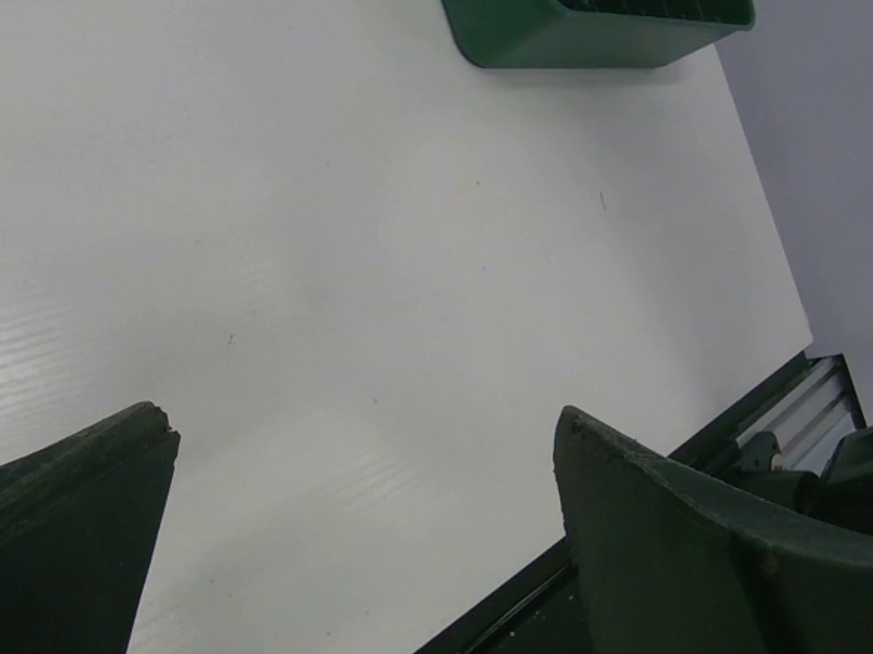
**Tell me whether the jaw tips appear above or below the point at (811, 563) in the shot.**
Above.

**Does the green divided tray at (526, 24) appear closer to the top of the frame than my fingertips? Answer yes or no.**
Yes.

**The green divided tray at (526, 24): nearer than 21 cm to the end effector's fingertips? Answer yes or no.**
No.

